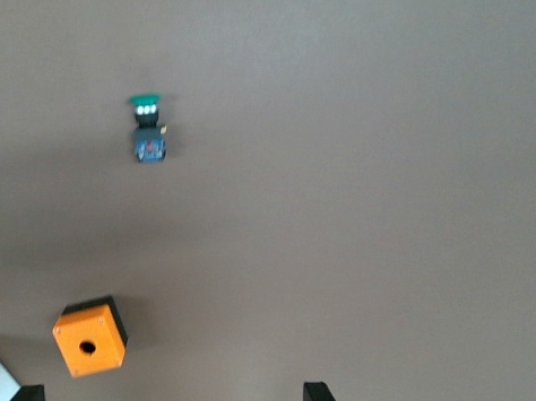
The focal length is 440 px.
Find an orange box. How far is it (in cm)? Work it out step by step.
Location: (89, 332)
Edges: (82, 303), (99, 371)
Size in pixels = √((99 - 82)² + (371 - 303)²) = 70 px
Physical size ≈ 9.7 cm
Depth = focal length · physical size / size in pixels = 440 · 9.7 / 70 = 61.0 cm
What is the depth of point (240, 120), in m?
0.55
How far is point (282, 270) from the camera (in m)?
0.62
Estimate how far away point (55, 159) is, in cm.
56.4
